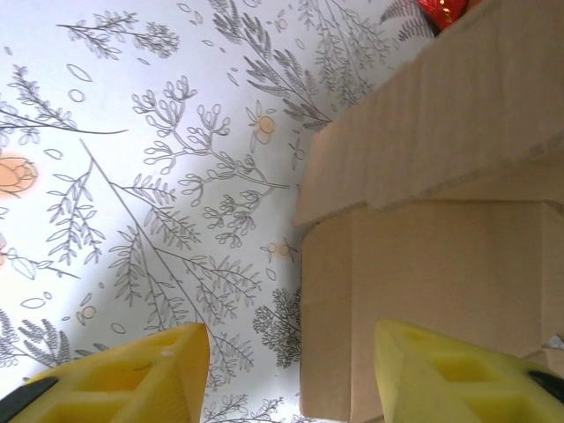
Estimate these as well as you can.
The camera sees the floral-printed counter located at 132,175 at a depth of 17.9 cm.
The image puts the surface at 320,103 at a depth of 23.4 cm.
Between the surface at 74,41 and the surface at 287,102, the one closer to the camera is the surface at 74,41.
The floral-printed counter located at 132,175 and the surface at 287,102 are 10.6 cm apart.
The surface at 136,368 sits 7.1 cm from the camera.
